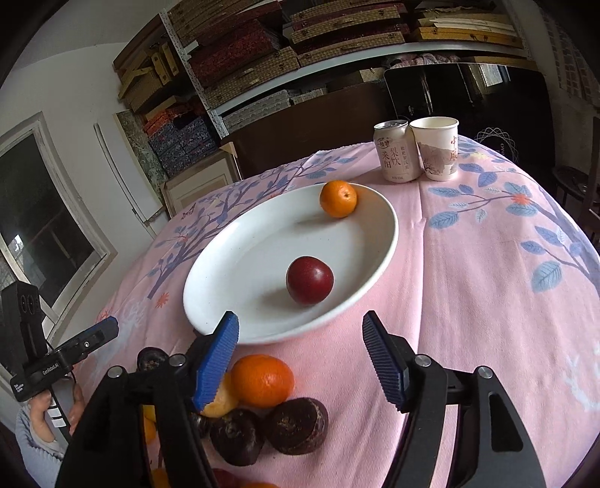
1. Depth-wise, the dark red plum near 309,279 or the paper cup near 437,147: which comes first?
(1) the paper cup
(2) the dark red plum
(2) the dark red plum
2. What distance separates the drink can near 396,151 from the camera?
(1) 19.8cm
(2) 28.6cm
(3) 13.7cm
(2) 28.6cm
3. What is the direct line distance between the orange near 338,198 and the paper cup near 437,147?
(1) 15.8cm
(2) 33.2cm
(1) 15.8cm
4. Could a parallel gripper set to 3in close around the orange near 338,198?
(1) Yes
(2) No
(1) Yes
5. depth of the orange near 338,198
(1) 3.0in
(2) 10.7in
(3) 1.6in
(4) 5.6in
(2) 10.7in
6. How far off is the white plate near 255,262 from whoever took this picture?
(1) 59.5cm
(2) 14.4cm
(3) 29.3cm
(3) 29.3cm
